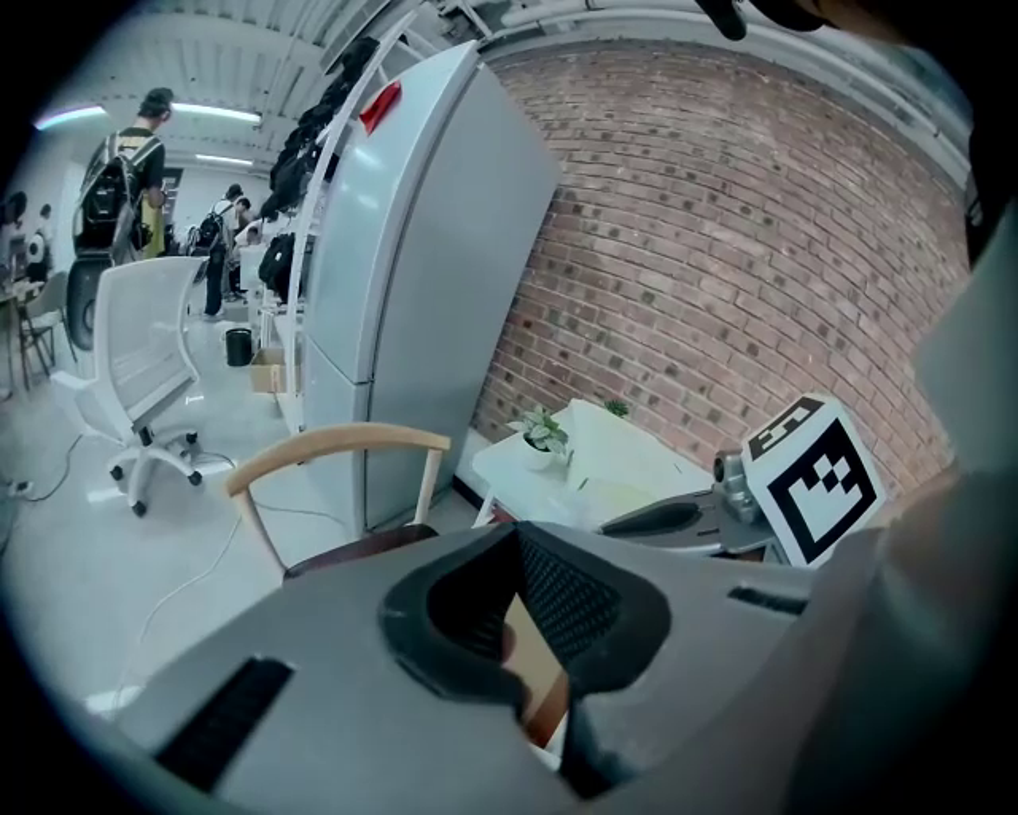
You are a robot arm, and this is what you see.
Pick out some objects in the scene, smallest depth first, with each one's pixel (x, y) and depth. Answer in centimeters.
1. wooden chair: [309, 444]; 30.8 cm
2. potted green plant: [544, 440]; 33.4 cm
3. white refrigerator: [431, 220]; 45.2 cm

